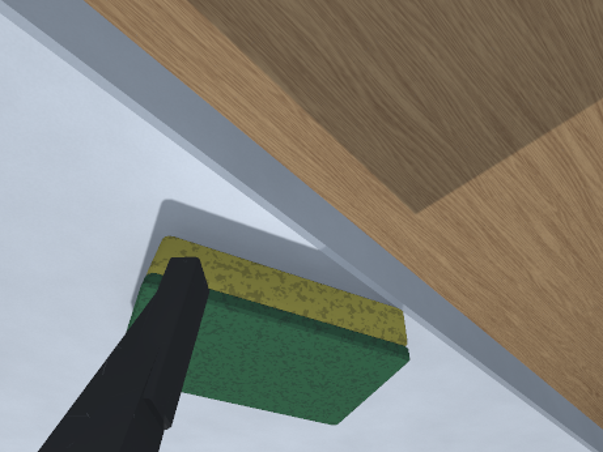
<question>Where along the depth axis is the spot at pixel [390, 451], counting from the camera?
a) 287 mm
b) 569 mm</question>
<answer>a</answer>
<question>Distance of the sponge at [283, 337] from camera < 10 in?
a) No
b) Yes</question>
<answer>b</answer>
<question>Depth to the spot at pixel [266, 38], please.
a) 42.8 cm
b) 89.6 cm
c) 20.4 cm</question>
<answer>b</answer>
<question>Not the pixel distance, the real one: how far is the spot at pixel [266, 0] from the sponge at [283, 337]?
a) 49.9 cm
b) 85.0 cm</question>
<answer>b</answer>
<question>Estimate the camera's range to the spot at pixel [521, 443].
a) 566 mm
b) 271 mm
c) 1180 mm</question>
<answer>b</answer>
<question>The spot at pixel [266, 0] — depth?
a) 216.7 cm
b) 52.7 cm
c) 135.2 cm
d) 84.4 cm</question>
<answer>d</answer>
